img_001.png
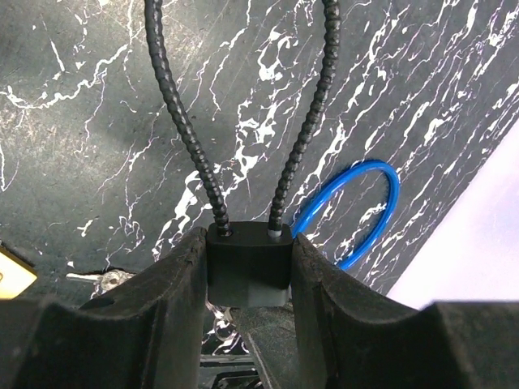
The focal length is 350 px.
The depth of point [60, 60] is 21.2 centimeters.
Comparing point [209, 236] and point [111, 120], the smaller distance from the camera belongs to point [209, 236].
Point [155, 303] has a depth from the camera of 7.3 centimeters.
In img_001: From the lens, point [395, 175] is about 47.8 centimeters away.
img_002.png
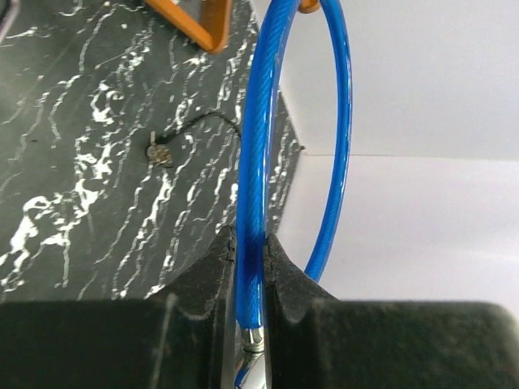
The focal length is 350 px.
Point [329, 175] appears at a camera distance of 93.0 centimeters.
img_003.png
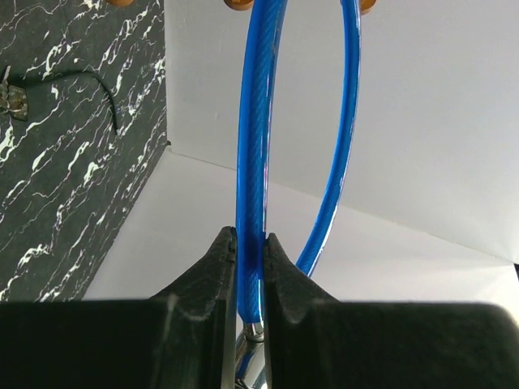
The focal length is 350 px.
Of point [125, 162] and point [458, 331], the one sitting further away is point [125, 162].
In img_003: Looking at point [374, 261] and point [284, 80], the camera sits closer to point [284, 80].
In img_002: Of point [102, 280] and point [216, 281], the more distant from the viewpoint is point [102, 280].
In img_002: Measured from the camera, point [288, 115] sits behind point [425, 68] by 17.7 centimeters.
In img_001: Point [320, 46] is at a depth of 31.7 centimeters.
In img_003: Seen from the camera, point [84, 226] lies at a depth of 55.4 centimeters.
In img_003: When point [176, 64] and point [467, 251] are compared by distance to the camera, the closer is point [176, 64].
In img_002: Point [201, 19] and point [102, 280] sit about 36.0 centimeters from each other.
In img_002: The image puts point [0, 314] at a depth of 3.2 centimeters.
